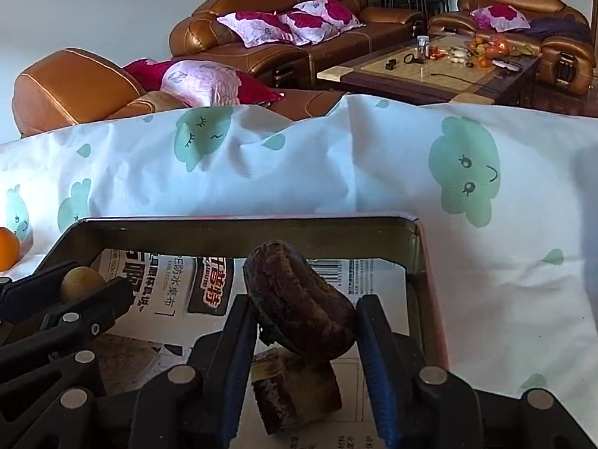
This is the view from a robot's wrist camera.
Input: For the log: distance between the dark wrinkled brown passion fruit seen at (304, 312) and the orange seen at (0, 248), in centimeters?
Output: 27.9 centimeters
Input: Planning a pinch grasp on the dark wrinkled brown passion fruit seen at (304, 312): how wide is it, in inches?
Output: 1.0 inches
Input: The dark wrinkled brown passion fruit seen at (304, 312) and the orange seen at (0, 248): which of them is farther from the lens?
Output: the orange
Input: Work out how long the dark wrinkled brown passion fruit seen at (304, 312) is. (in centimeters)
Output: 4.1 centimeters
